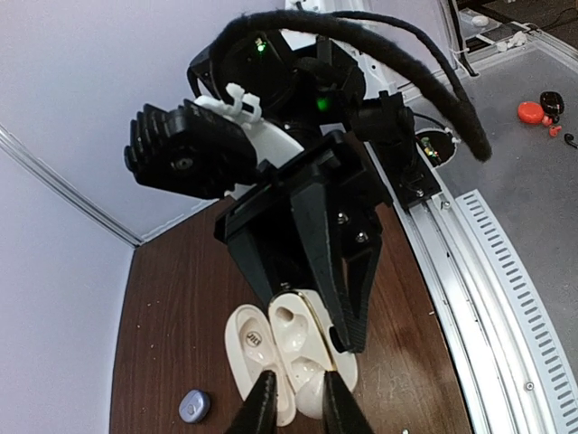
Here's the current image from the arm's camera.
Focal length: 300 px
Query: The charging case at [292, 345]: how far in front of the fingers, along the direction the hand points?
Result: about 0.025 m
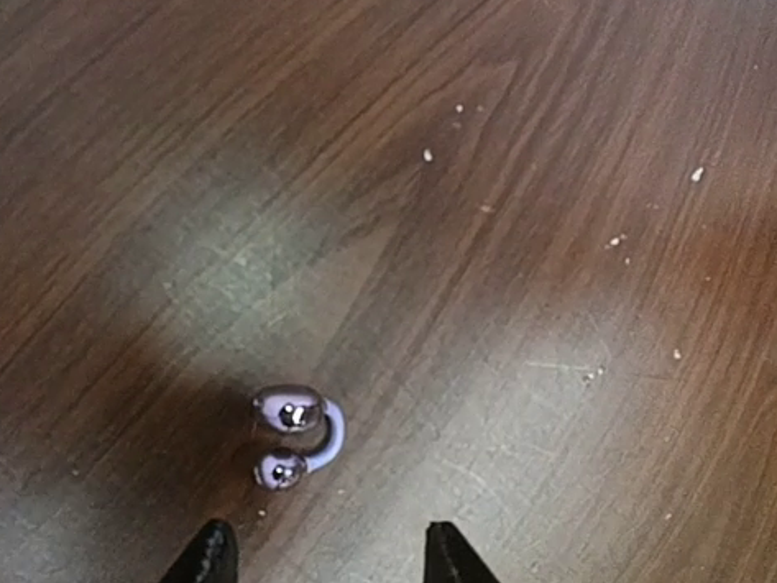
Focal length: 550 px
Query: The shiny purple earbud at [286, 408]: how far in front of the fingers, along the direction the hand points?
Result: about 0.054 m
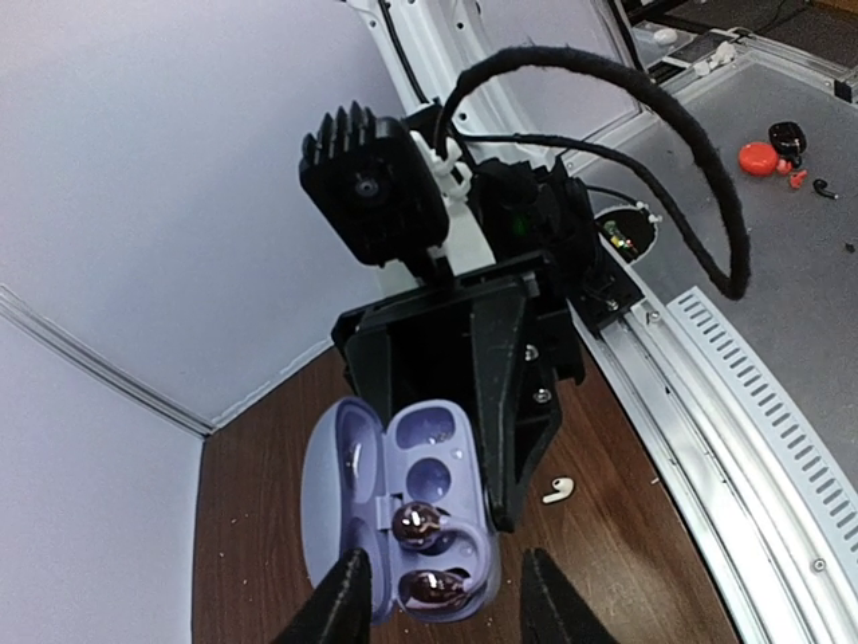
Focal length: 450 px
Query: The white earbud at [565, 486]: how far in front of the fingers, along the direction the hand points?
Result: about 0.224 m
